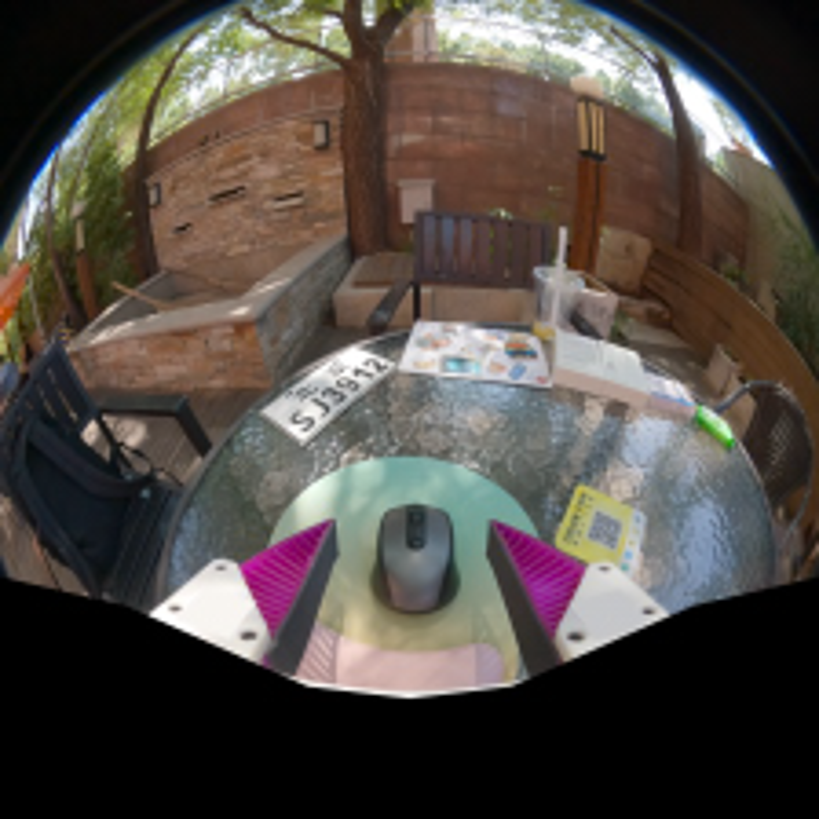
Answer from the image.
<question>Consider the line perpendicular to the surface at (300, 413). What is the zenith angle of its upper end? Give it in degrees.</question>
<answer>0°</answer>
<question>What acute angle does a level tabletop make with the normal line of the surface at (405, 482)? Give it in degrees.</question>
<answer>89°</answer>
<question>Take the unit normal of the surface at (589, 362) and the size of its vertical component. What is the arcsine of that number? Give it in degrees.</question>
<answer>89°</answer>
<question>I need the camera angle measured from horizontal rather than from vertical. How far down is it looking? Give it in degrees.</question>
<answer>41°</answer>
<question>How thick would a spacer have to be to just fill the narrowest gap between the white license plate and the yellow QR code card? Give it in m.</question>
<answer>0.26 m</answer>
